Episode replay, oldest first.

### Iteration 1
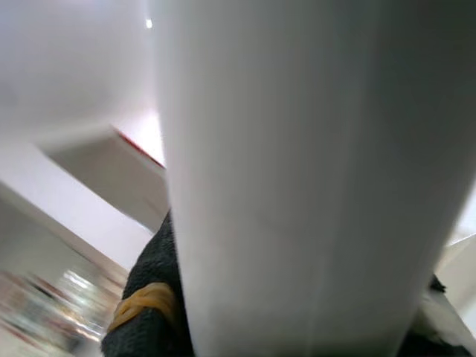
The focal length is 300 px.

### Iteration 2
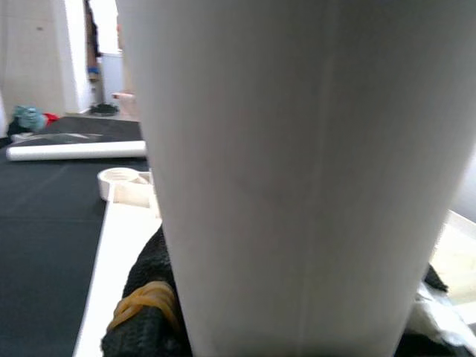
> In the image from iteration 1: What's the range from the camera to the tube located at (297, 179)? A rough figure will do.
Around 0.05 m.
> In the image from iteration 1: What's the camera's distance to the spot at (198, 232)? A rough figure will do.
Close to 0.06 m.
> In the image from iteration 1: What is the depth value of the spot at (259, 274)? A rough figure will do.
Approximately 0.06 m.
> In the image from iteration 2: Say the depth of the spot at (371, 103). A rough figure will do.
Somewhere near 0.04 m.
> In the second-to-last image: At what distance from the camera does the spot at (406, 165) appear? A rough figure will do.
I'd say 0.05 m.
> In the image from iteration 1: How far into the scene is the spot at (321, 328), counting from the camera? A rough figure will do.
0.06 m.
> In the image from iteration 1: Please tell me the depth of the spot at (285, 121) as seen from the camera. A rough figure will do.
Estimated at 0.05 m.
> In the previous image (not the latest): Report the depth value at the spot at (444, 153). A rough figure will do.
About 0.05 m from the camera.
